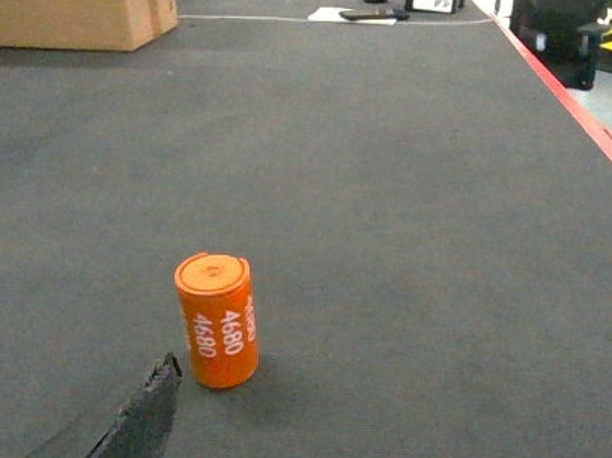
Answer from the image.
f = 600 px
Work out which of the spot at 39,364 and the spot at 343,445 is closer to the camera. Answer in a sentence.
The spot at 39,364 and the spot at 343,445 differ in depth, and the closer of them is the spot at 343,445.
What depth would a depth sensor at the camera report for the spot at 496,418? A rough figure will do. Answer in a sentence.
The distance from the camera to the spot at 496,418 comes out to 15 in.
Find the distance between the spot at 62,361 and the camera. A rough figure will do. Answer in a sentence.
Measured from the camera, the spot at 62,361 is 17 in away.
How much farther into the scene does the spot at 561,107 lie than the spot at 567,265? A rough figure will do. Answer in a sentence.
Relative to the spot at 567,265, the spot at 561,107 is further back by 15 in.
What distance separates the spot at 196,328 from the camera? A rough figure will do. Answer in a sentence.
Measured from the camera, the spot at 196,328 is 15 in away.
